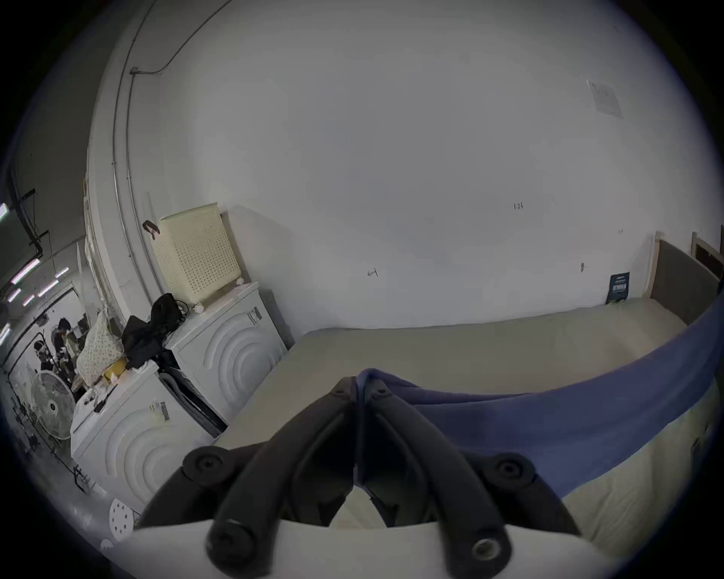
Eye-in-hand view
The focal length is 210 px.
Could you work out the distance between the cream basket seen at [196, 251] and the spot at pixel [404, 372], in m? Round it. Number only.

1.08

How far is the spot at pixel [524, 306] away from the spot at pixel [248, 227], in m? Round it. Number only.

1.42

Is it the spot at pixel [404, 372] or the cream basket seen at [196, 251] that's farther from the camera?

cream basket seen at [196, 251]

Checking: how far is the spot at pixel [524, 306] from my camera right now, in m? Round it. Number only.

0.77

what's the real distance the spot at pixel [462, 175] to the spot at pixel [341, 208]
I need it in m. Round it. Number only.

0.49

